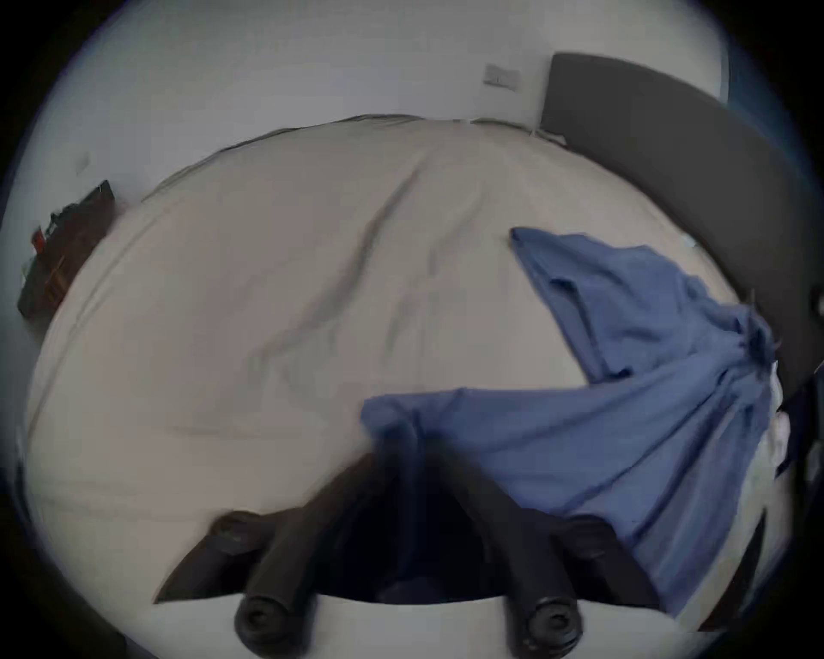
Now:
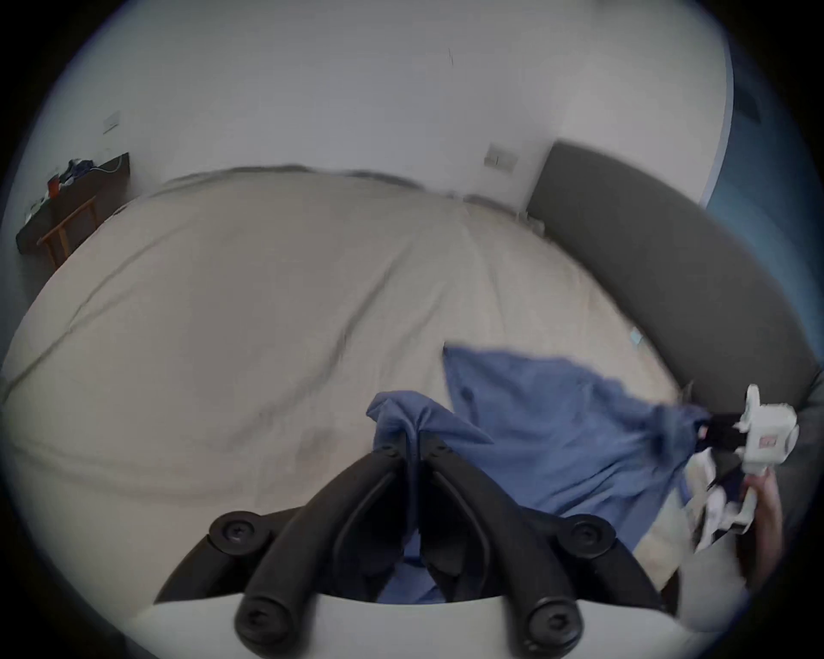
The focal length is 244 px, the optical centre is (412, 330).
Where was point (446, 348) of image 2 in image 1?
[515, 232]
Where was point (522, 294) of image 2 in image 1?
[572, 190]
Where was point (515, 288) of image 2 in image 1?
[562, 185]
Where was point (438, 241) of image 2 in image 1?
[459, 149]
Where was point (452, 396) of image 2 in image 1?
[540, 290]
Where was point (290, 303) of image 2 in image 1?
[288, 220]
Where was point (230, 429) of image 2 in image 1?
[205, 397]
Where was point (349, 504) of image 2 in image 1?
on the gripper
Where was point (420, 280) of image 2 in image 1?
[453, 177]
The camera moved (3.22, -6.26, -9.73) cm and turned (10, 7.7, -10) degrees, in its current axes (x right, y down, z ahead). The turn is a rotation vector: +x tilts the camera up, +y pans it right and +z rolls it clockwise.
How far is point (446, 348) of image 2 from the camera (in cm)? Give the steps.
In image 1: (515, 232)
Lens distortion: too large to triangulate
Depth: about 33.0 cm
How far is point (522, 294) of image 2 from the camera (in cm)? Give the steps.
In image 1: (572, 190)
Lens distortion: too large to triangulate
Depth: about 52.1 cm
